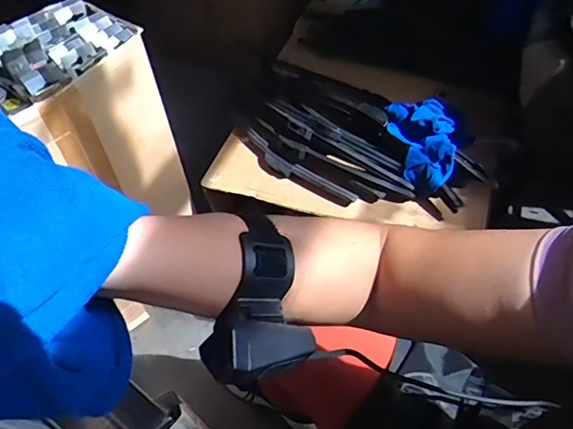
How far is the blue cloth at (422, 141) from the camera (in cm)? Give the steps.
Endpoints: (424, 100), (423, 196)
Actual size ≈ 17.7 cm
Size in the image = √((424 − 423)² + (196 − 100)²) = 96 px
Focal length ≈ 490 px
Distance = focal length × actual size ÷ size in the image = 490 × 17.7 ÷ 96 = 90.3 cm
